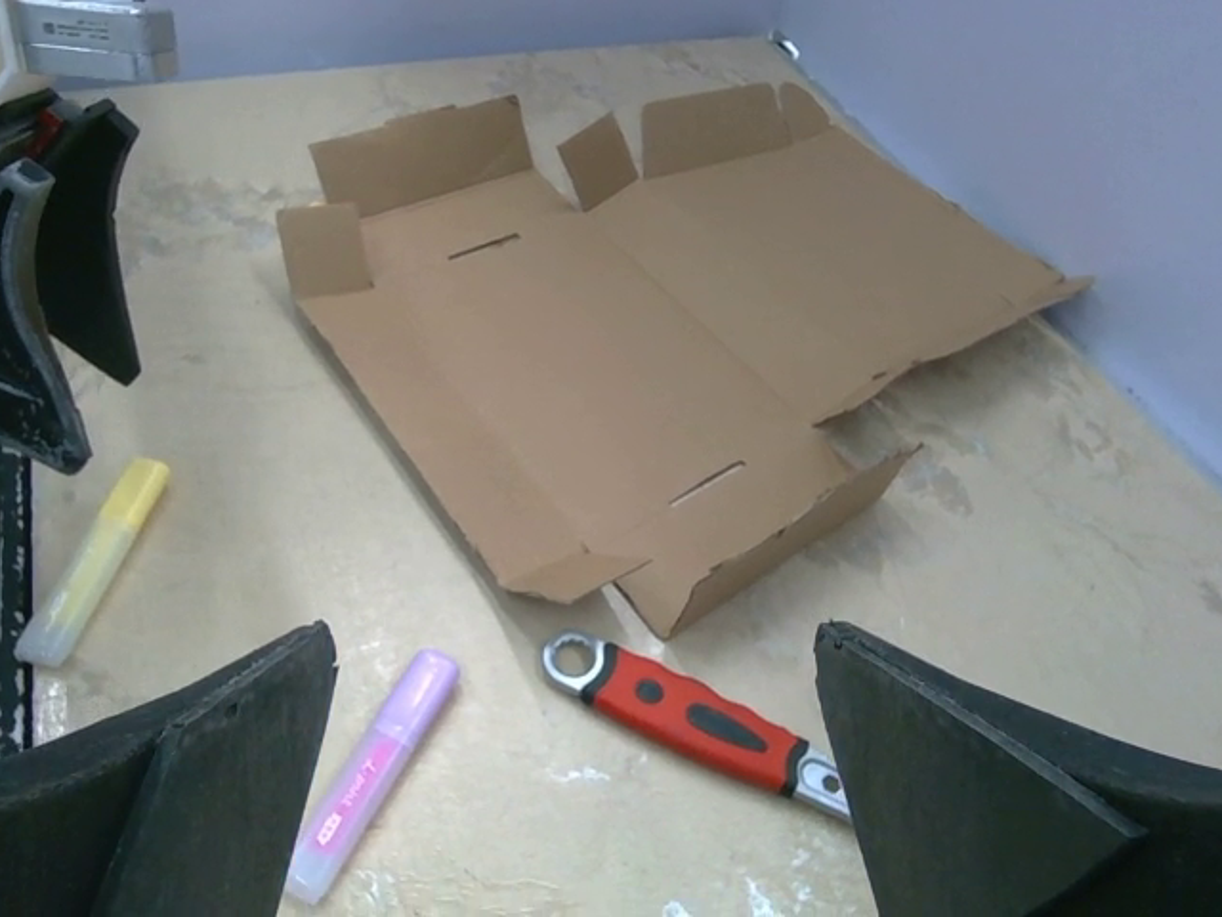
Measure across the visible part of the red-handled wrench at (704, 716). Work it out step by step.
Physical span ≈ 3.3 cm
Endpoints: (685, 756), (716, 694)
Span in pixels = √((716 − 685)² + (756 − 694)²) = 69 px
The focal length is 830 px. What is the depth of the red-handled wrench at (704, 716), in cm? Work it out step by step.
Distance = focal length × physical span / span in pixels = 830 × 3.3 / 69 = 39.7 cm
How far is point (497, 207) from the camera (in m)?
0.64
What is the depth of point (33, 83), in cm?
29.1
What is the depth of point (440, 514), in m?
0.47
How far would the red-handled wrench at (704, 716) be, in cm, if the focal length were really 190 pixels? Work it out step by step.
Distance = focal length × physical span / span in pixels = 190 × 3.3 / 69 = 9.1 cm
